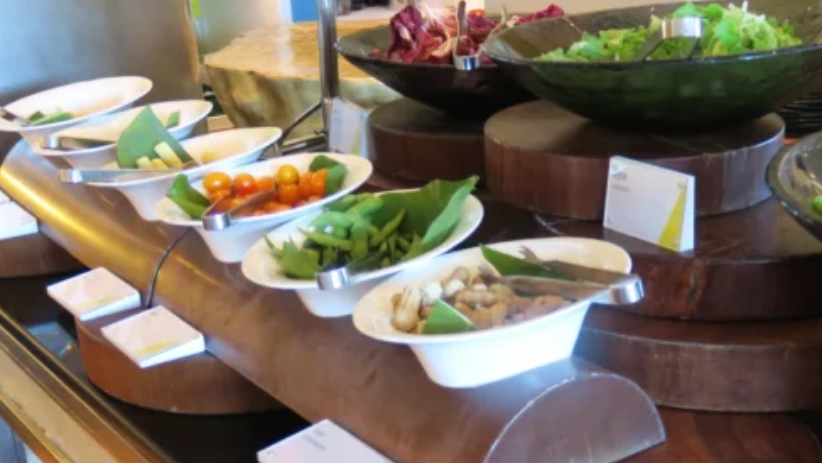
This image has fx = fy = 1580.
front-most of the spot at [503, 394], the spot at [723, 205]: The spot at [503, 394]
estimated depth of the small white dish at [492, 342]: 39.9 in
direct distance the small white dish at [492, 342]–the spot at [682, 298]: 9.0 in
